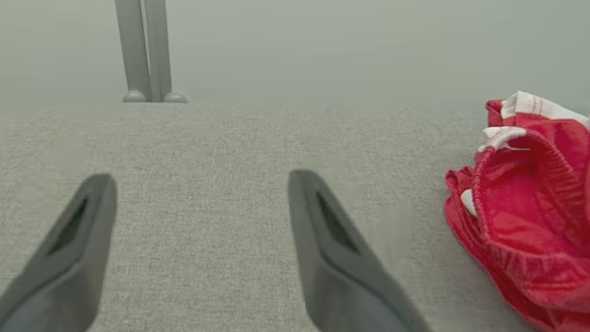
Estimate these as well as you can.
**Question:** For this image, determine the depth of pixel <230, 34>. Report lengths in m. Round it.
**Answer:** I'd estimate 0.74 m.

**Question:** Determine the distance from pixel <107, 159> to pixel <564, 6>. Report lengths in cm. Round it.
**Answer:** About 68 cm, straight-line.

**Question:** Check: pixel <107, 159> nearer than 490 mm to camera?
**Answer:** yes

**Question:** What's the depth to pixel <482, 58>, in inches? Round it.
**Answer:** Close to 31 in.

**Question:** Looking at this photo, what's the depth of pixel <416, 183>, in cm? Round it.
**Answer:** I'd estimate 39 cm.

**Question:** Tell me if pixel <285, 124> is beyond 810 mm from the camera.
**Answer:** no

